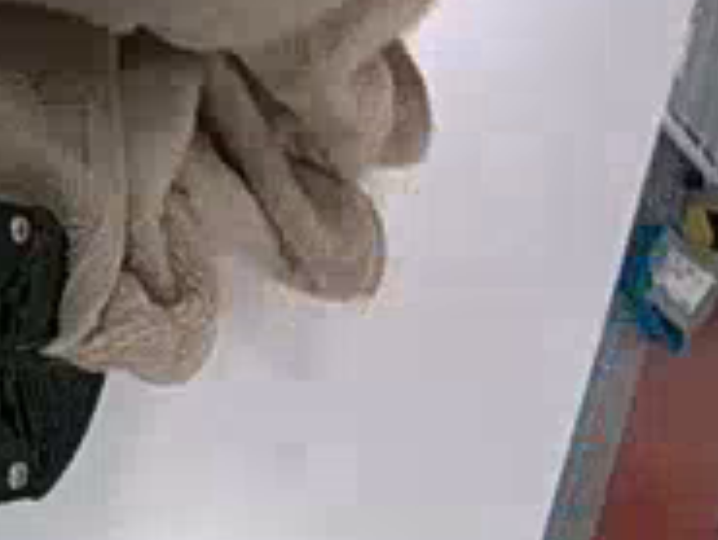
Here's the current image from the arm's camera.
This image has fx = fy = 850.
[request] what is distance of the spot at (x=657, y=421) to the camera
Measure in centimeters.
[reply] Somewhere near 235.2 cm.
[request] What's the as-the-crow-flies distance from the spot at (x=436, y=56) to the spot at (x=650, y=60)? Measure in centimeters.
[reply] Straight line: 22.4 cm.
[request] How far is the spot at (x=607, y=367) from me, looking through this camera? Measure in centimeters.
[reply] Its depth is about 213.8 cm.
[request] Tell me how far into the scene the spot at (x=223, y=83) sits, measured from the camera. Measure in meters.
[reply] About 0.331 m from the camera.
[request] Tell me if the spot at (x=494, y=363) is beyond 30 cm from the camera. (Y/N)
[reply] Y.
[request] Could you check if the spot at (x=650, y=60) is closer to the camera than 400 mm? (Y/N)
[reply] N.
